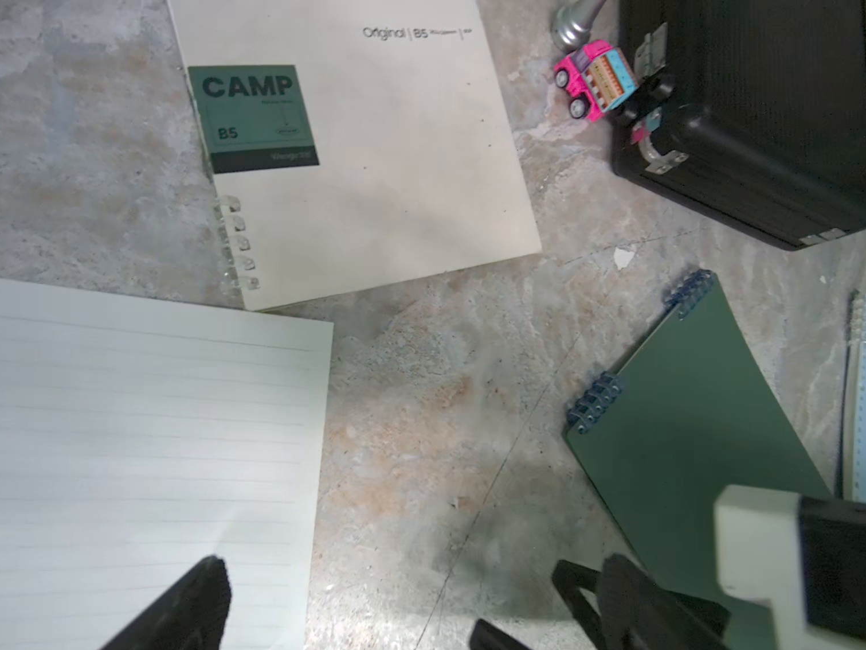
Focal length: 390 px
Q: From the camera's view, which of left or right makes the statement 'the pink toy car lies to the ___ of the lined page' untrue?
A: Left
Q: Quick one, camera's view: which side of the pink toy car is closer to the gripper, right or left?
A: Left
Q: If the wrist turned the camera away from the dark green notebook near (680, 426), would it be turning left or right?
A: Left
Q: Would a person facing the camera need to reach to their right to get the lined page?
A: Yes
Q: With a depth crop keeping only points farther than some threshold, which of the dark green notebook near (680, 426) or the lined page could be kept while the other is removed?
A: The dark green notebook
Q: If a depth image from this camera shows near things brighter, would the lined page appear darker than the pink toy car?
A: No
